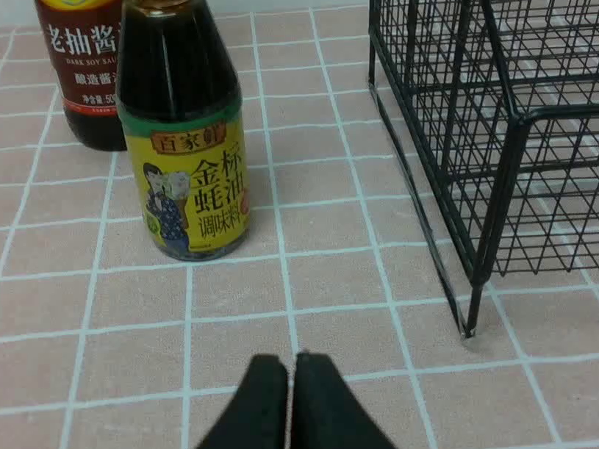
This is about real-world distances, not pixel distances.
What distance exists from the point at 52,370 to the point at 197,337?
63 millimetres

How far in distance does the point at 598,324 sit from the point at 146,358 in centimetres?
20.1

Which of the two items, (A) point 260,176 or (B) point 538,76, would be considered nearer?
(A) point 260,176

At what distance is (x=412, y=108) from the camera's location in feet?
1.23

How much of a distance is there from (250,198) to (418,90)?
4.30 inches

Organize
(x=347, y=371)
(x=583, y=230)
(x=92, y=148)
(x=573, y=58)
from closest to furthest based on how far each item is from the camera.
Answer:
(x=347, y=371), (x=583, y=230), (x=92, y=148), (x=573, y=58)

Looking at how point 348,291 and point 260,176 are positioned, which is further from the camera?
point 260,176

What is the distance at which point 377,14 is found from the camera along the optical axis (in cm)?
42.6

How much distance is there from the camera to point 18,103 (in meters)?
0.45

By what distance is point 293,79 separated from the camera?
47.3cm

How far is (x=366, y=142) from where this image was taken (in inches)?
16.27

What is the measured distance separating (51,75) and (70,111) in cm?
10.5

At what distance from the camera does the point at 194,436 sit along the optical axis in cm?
25.9

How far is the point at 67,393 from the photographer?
27.4 cm

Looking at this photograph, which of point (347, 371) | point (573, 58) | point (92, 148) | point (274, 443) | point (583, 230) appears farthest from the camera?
point (573, 58)

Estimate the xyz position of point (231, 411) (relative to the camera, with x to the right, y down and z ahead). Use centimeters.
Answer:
(-0.9, 2.6, 9.2)

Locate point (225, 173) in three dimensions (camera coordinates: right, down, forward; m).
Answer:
(-0.035, -0.024, 0.308)

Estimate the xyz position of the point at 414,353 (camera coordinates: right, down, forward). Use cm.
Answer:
(5.0, 5.6, 28.9)

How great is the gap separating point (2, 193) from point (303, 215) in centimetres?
17.4

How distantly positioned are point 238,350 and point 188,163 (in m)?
0.09

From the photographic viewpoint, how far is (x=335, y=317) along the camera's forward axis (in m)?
0.30

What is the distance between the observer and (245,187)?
0.33 metres

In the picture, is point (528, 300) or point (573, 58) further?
point (573, 58)
